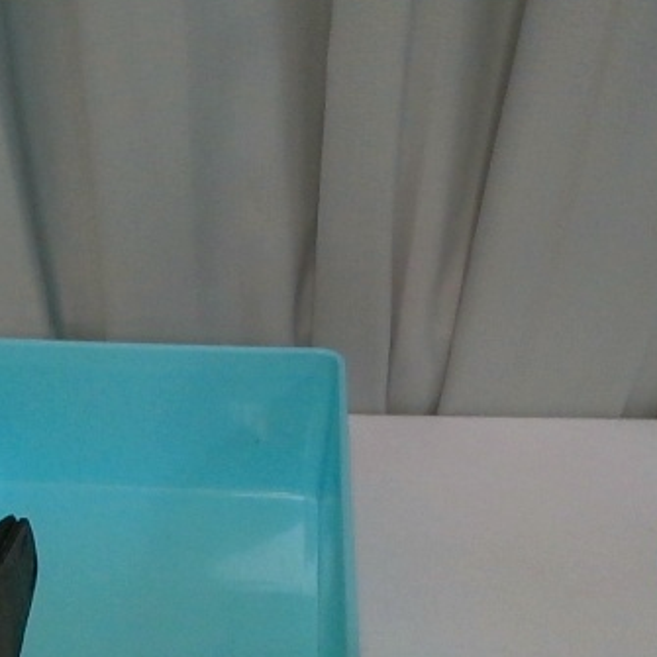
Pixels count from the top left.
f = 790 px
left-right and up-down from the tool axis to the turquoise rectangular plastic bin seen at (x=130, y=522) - 8.8 cm left / 24.1 cm down
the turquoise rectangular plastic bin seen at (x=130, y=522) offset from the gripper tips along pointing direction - 27.0 cm
